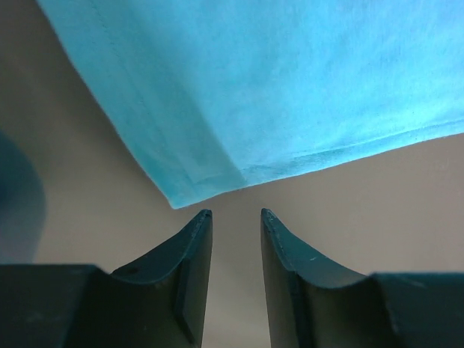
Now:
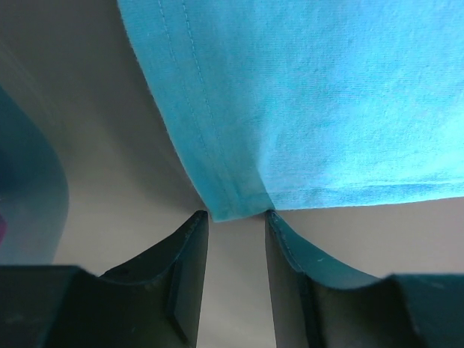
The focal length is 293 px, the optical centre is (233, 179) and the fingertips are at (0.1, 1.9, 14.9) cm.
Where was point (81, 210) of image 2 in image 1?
[59, 211]
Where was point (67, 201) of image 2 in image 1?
[46, 204]
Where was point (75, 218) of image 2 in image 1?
[55, 219]
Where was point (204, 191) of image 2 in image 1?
[160, 182]
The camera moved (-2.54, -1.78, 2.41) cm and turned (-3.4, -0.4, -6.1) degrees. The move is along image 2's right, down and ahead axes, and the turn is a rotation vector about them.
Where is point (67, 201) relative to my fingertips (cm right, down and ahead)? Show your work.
Match in image 1: (46, 204)
Lens distortion: small
With the camera's turn undone = (46, 204) rotated by (3.4, 0.4, 6.1) degrees = (48, 167)
Disparity in y = 167 - 201 = -34 px
Pixels from centre = 167 - 179 = -12 px
Depth = (focal length × move down - pixels from centre × move ahead) / disparity = (293 × (-1.78) - (-12) × 2.41) / (-34) = (-521.54 - (-28.92)) / (-34) = -492.62 / (-34) = 14.5 cm
Right of the camera = (x - centre x) × depth / focal length = (67 - 233) × 14.5 / 293 = -8.2 cm
Down from the camera = (y - centre y) × depth / focal length = (201 - 179) × 14.5 / 293 = 1.1 cm
Offset = (right, down, depth) - fingertips = (-8.2, 1.1, 14.5) - (0.1, 1.9, 14.9) = (-8.3, -0.8, -0.4) cm
Between the fingers? no
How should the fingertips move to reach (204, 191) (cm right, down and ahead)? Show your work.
Match in image 1: (160, 182)
Lens distortion: small
With the camera's turn undone = (160, 182) rotated by (3.4, 0.4, 6.1) degrees = (163, 157)
Disparity in x = 163 - 204 = -41 px
Pixels from centre = 163 - 233 = -70 px
Depth = (focal length × move right - pixels from centre × move ahead) / disparity = (293 × (-2.54) - (-70) × 2.41) / (-41) = (-744.22 - (-168.7)) / (-41) = -575.52 / (-41) = 14.0 cm
Right of the camera = (x - centre x) × depth / focal length = (204 - 233) × 14.0 / 293 = -1.4 cm
Down from the camera = (y - centre y) × depth / focal length = (191 - 179) × 14.0 / 293 = 0.6 cm
Offset = (right, down, depth) - fingertips = (-1.4, 0.6, 14.0) - (0.1, 1.9, 14.9) = (-1.5, -1.3, -0.9) cm
Between the fingers? maybe
